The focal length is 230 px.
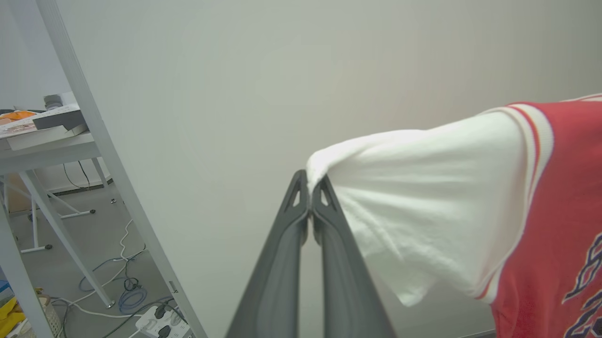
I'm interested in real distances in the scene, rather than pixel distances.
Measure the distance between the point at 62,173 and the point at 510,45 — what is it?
317.0 centimetres

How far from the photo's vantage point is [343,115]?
0.342 m

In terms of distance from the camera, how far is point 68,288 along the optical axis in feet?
3.526

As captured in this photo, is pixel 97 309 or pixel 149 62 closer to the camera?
pixel 149 62

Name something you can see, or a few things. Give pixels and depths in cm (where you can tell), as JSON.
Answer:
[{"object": "pale wall", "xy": [282, 70], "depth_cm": 31.4}, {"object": "side table", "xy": [46, 149]}, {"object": "garment", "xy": [423, 206]}, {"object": "slanted metal post", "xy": [108, 146], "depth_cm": 33.6}, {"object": "power strip", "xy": [160, 324], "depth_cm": 81.9}, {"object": "floor", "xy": [75, 232]}]

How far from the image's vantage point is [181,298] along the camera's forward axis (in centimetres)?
45.9

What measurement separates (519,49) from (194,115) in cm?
48.5

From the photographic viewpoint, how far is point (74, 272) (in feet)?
3.923

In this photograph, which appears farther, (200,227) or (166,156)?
(200,227)

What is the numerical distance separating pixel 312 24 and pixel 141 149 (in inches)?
12.07

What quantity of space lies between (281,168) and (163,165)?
184 millimetres

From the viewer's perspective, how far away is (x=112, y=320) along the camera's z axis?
88.7 centimetres

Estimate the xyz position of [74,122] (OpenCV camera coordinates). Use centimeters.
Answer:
(-35.4, -6.1, 34.5)

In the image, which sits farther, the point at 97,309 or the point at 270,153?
the point at 97,309

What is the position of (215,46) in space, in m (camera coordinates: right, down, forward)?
(-0.110, -0.152, 0.297)

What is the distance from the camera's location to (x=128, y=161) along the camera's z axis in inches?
13.74

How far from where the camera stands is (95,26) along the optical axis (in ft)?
0.915

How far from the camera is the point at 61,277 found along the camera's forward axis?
3.822 feet
